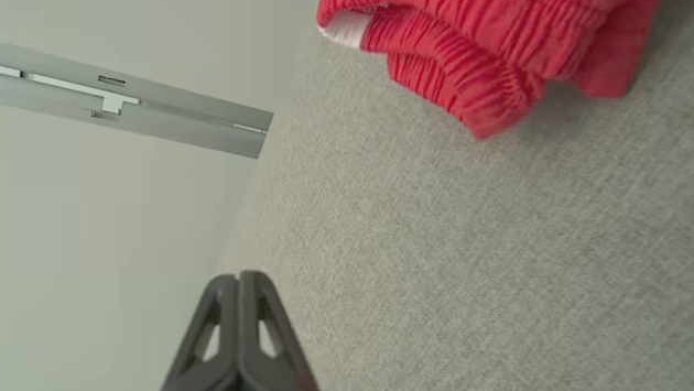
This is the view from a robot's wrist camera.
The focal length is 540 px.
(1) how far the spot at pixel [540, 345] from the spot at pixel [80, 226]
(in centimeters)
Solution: It's about 75 centimeters.
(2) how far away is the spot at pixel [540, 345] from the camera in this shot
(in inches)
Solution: It's about 7 inches away.
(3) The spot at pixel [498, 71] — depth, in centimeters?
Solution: I'd say 16 centimeters.
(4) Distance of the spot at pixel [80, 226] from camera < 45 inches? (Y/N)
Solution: Y
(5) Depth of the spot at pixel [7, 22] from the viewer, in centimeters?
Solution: About 60 centimeters.
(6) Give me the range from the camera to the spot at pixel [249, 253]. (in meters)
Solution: It's roughly 0.39 meters from the lens.
